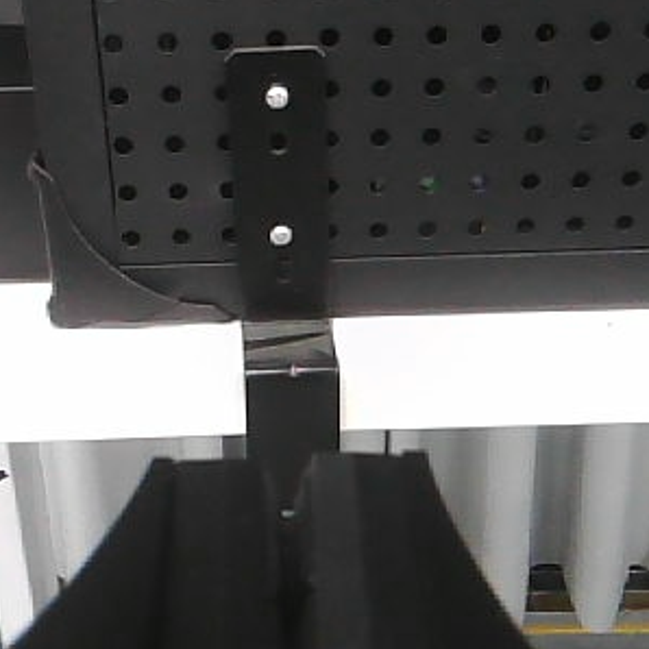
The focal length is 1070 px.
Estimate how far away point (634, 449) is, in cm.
124.6
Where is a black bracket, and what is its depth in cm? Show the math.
Position in the image: (275, 83)
Edges: (239, 279), (326, 275)
Apparent span = sqrt((326 - 239)^2 + (279 - 275)^2) = 87 px
Physical span: about 2.8 cm
Distance from the camera = focal length * physical span / apparent span = 1070 * 2.8 / 87 = 34.4 cm
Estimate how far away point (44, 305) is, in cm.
37.8
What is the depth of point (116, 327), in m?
0.362
